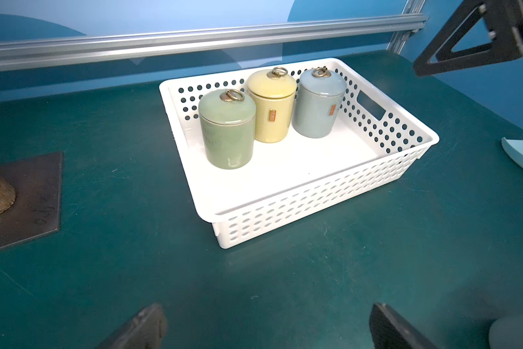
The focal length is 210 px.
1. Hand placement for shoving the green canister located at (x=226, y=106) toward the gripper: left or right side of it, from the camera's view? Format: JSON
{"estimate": "left"}
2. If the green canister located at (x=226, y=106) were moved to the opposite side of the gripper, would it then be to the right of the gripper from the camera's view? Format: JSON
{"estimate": "yes"}
